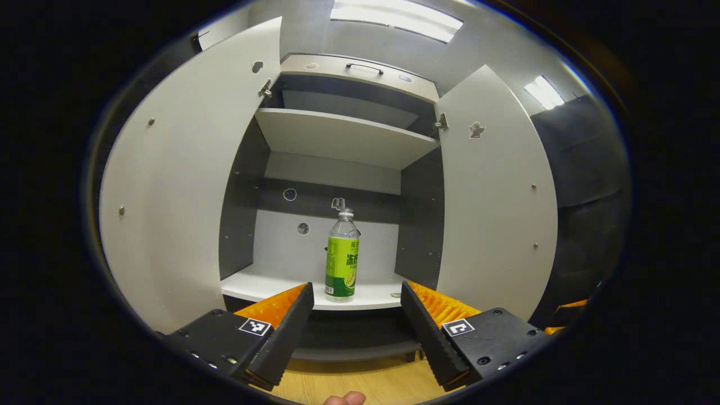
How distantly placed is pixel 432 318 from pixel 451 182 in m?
0.350

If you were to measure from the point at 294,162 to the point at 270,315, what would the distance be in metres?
0.534

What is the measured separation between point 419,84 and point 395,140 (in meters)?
0.257

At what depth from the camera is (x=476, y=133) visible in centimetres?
28.6

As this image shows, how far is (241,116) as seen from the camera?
0.774ft

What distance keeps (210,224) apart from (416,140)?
492 millimetres

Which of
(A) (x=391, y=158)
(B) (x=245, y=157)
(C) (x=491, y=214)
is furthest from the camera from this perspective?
(A) (x=391, y=158)

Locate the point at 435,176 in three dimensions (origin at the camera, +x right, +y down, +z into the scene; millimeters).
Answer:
(198, -85, 432)

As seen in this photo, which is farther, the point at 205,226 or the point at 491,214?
the point at 491,214

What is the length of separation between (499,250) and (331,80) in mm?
586

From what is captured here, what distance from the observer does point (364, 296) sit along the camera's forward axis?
1.159 feet

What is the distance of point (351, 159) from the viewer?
0.577 metres

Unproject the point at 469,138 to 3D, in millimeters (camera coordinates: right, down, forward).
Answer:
(235, -162, 305)

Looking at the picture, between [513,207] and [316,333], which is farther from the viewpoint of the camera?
[316,333]

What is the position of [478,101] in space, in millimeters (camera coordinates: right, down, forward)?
(259, -256, 263)

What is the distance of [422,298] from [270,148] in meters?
0.590

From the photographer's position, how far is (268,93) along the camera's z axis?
11.85 inches

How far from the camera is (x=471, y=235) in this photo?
0.286 metres

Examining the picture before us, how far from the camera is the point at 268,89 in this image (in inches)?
11.84

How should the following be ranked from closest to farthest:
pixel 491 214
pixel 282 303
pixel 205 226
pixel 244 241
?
pixel 282 303 → pixel 205 226 → pixel 491 214 → pixel 244 241

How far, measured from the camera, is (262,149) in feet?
1.466

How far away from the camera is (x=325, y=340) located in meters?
0.352

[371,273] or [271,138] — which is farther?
[371,273]
